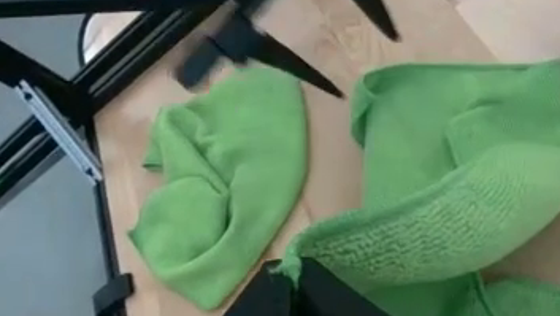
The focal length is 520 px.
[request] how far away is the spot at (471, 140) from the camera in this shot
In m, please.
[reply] The spot at (471, 140) has a depth from the camera of 0.387 m.
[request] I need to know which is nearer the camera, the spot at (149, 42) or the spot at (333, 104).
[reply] For the spot at (149, 42) versus the spot at (333, 104), closer to the camera is the spot at (333, 104).
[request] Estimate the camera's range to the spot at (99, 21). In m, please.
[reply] The spot at (99, 21) is at a depth of 0.748 m.
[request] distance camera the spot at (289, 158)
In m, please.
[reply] The z-distance from the camera to the spot at (289, 158) is 0.463 m.
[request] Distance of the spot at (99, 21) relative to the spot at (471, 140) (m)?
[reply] distance from the spot at (471, 140) to the spot at (99, 21) is roughly 0.575 m
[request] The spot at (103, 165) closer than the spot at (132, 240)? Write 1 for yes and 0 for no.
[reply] 0
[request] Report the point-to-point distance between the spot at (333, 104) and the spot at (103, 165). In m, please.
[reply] The segment joining the spot at (333, 104) and the spot at (103, 165) has a length of 0.318 m.
